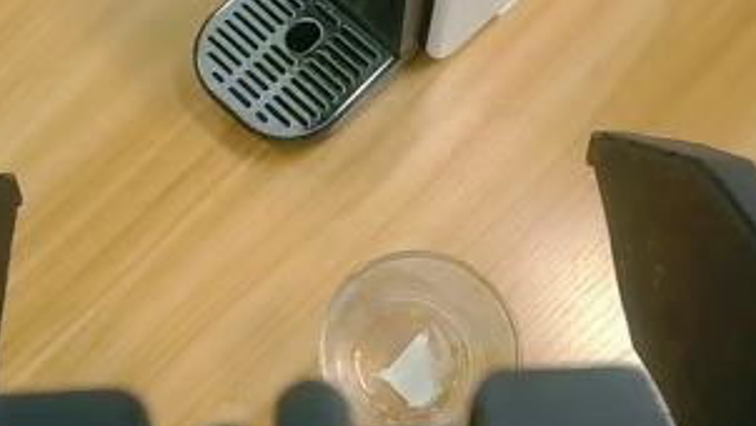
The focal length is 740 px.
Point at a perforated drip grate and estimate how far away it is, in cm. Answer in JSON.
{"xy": [281, 56], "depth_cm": 36.1}
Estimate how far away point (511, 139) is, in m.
0.370
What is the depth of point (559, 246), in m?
0.355
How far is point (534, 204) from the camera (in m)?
0.361
